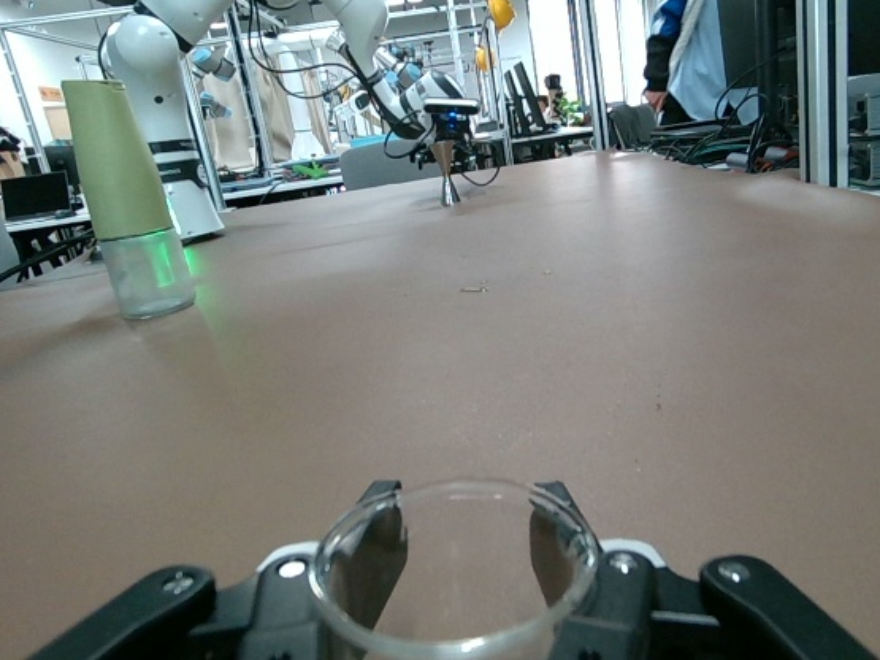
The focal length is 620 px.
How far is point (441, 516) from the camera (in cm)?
22.6
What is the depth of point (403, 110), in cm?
118.0
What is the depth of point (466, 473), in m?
0.266
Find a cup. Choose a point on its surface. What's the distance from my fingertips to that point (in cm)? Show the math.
Where the fingertips would meet: pixel (471, 505), depth ≈ 16.4 cm
Cup: pixel (460, 568), depth ≈ 20.2 cm
Ahead = object depth - fingertip depth = 20.2 - 16.4 = 3.8 cm
Right of the fingertips ≈ -0.6 cm
Down from the fingertips ≈ 3.5 cm
Total distance = √(ahead² + right² + down²) = √(3.8² + (-0.6)² + 3.5²) = 5.2 cm
